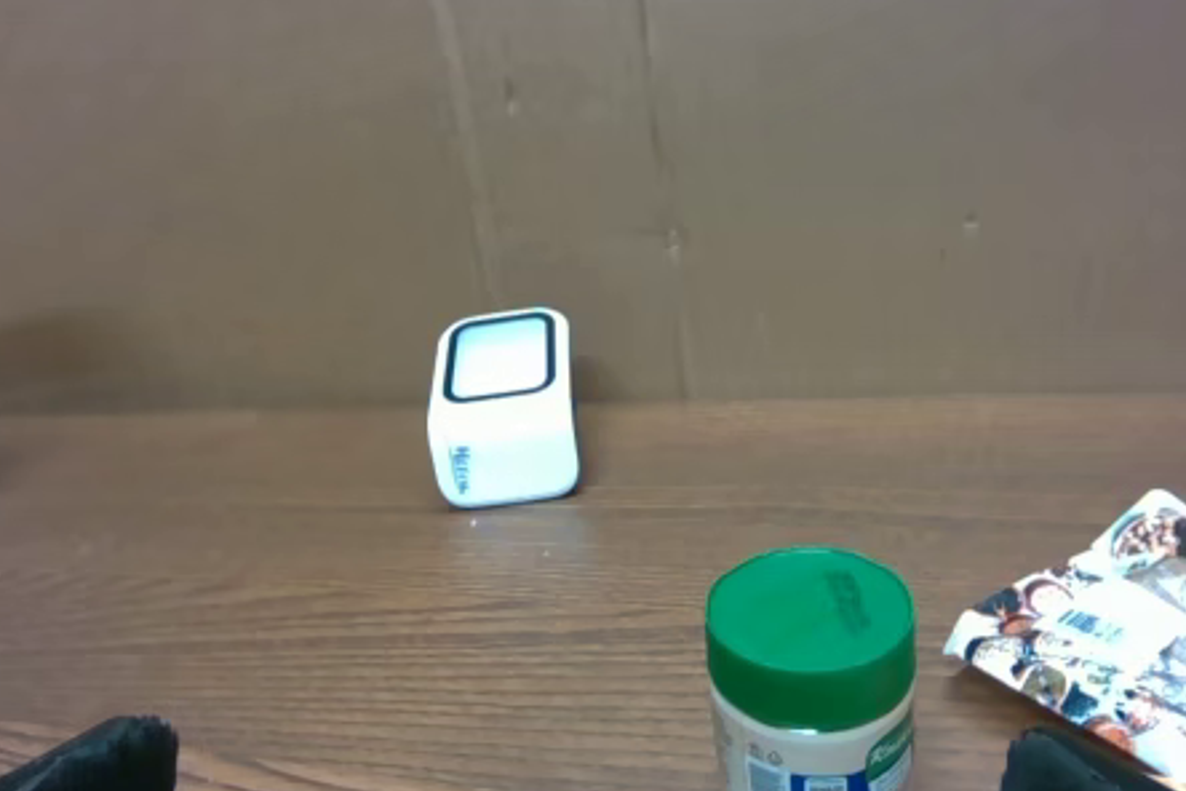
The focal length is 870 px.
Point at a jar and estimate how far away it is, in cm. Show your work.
Pixel: (808, 610)
Endpoints: (714, 704), (909, 704)
Size in pixels = 909 - 714 = 195 px
Real size ~ 5.9 cm
Distance from the camera = focal length * real size / size in pixels = 870 * 5.9 / 195 = 26.3 cm
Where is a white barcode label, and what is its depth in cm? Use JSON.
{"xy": [767, 781], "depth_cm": 27.2}
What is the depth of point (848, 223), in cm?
56.7
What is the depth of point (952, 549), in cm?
43.4
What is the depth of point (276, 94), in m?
0.656
